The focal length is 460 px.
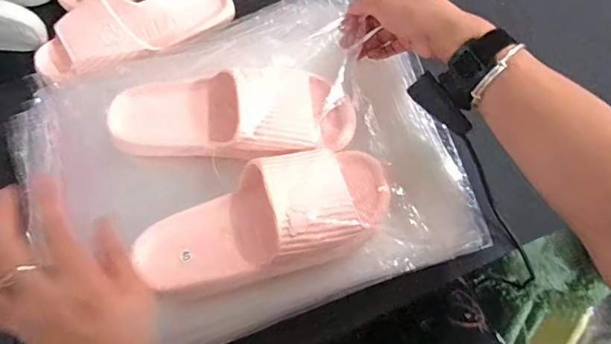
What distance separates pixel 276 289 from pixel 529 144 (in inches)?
10.27

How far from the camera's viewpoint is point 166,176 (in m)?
0.49

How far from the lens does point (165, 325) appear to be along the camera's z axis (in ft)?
1.35

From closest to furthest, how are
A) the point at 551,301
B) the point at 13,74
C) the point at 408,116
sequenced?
the point at 408,116
the point at 13,74
the point at 551,301

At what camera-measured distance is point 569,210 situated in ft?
1.19

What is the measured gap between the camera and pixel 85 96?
1.701 ft

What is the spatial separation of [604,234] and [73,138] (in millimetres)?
513

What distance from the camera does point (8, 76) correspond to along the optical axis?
0.61 m

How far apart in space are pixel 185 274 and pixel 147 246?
4.6 cm

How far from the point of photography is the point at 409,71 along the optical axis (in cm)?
53.3

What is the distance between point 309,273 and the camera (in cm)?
44.5

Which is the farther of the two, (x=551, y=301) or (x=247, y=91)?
(x=551, y=301)

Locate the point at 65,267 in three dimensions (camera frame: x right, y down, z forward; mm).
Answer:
(-149, 60, 285)

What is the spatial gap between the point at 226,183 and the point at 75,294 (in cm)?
21.0

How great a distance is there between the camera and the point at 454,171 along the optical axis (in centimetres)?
49.0

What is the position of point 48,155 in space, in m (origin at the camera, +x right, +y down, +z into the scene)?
(-0.279, -0.017, 0.496)

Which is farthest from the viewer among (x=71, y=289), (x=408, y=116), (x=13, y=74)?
(x=13, y=74)

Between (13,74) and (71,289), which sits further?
(13,74)

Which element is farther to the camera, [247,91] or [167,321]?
[247,91]

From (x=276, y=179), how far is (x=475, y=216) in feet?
0.70

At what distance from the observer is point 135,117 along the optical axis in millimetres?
492

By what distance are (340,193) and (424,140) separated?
128mm

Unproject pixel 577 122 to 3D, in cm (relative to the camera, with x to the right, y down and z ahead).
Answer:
(20.9, -3.8, 35.2)
